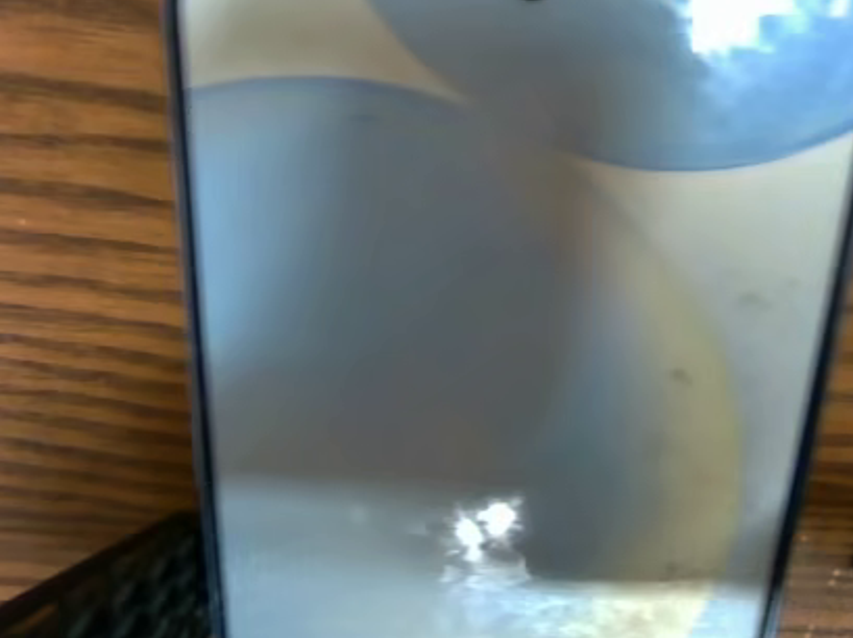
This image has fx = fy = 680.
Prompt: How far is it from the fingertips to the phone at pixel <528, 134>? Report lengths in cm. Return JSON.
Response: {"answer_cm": 5.7}

